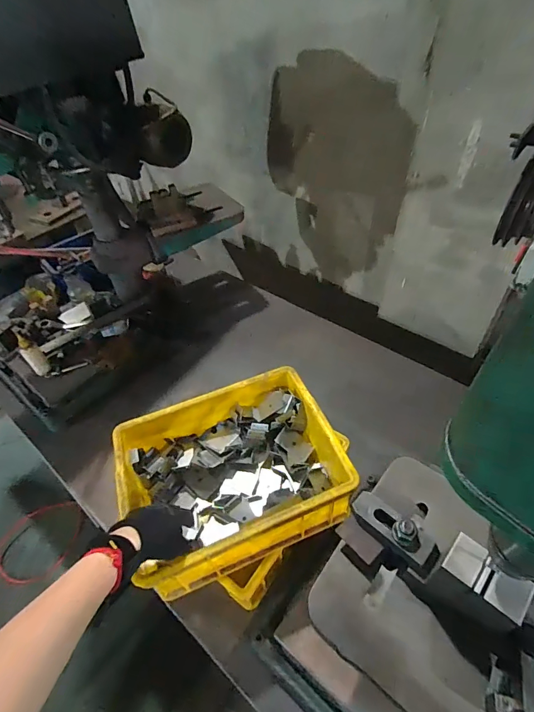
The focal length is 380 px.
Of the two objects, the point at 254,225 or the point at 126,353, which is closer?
the point at 126,353

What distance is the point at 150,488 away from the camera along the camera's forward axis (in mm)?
641

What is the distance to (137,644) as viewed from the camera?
48.74 inches

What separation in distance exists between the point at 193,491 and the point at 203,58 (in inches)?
55.17

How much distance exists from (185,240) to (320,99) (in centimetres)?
58.9

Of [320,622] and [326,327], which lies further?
[326,327]

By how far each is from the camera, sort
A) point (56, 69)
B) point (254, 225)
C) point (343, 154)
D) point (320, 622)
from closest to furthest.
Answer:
1. point (320, 622)
2. point (56, 69)
3. point (343, 154)
4. point (254, 225)

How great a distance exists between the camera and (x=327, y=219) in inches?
53.85

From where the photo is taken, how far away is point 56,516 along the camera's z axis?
4.402ft

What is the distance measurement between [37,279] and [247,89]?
0.933 m

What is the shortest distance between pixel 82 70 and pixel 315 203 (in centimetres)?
79.9

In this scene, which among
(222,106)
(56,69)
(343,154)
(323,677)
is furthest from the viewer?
(222,106)

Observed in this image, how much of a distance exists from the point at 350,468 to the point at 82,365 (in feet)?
2.424

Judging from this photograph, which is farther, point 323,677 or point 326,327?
point 326,327

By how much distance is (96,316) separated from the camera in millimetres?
1064

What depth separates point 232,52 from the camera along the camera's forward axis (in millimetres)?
1229

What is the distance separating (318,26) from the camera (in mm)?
1013

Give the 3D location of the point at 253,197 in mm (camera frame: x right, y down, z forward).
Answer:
(-55, -641, 1548)

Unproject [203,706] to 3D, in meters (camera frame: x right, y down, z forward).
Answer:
(-0.172, 0.952, 1.039)

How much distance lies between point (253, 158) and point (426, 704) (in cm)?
153.7

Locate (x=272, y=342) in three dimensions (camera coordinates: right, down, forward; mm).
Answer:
(15, -34, 1001)

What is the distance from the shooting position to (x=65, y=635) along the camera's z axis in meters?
0.348

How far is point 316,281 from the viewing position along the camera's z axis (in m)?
1.566
